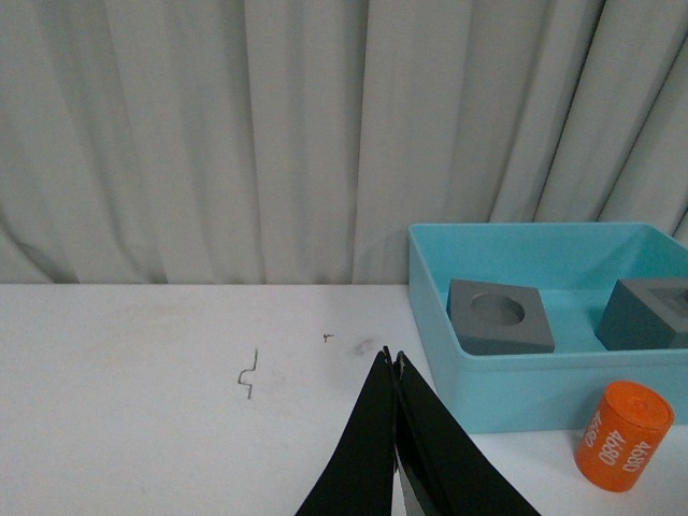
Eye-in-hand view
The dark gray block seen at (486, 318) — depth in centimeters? Around 41.5 cm.
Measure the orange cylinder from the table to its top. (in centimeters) Around 8.2 cm.
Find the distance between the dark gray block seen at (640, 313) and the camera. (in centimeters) Around 43.3 cm.
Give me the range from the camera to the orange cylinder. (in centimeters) Around 30.9 cm.
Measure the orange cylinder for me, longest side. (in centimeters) Around 9.0 cm.
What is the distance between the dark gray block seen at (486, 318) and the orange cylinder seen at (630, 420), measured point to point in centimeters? Around 14.1 cm.
